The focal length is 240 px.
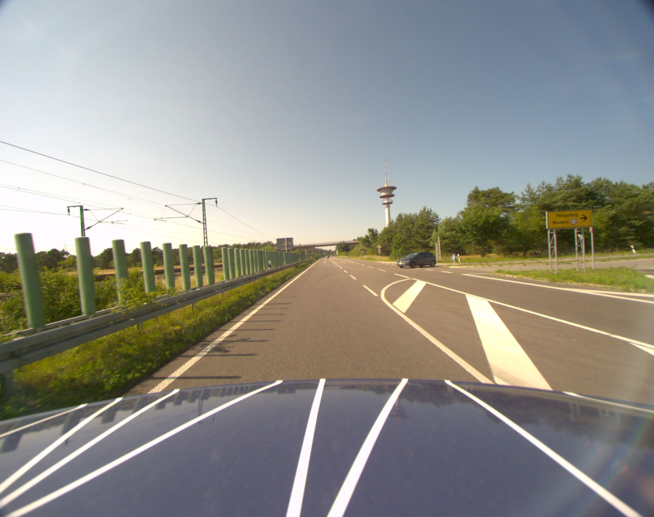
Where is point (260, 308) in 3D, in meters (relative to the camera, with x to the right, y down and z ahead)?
(-2.18, 1.62, 7.90)

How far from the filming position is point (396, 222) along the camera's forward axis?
7177 cm

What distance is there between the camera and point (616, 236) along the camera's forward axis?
36.8 meters

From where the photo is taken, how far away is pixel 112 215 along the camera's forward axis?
1031 inches

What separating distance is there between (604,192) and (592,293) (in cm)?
4750

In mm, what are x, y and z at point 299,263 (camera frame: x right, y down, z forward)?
(-3565, 689, 31329)

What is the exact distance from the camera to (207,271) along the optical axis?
25.0 feet

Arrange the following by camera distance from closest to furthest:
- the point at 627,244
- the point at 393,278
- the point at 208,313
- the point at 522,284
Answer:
1. the point at 208,313
2. the point at 522,284
3. the point at 393,278
4. the point at 627,244

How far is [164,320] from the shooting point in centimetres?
492

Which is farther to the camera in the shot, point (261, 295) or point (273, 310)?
point (261, 295)

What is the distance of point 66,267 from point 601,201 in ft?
188

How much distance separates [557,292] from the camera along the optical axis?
9.20m

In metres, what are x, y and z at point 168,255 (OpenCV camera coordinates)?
(-3.66, -0.06, 5.55)

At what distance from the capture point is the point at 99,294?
6680mm

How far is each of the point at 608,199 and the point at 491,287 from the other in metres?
44.7

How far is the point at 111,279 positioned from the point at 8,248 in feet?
4.77

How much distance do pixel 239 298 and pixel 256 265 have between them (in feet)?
12.7

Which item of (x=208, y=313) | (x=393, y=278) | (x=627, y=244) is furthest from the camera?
(x=627, y=244)

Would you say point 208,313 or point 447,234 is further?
point 447,234

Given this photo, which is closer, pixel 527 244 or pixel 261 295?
pixel 261 295

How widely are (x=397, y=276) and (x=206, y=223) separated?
20964 mm

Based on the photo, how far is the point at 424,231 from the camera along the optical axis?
2202 inches

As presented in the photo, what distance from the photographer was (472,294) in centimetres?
929
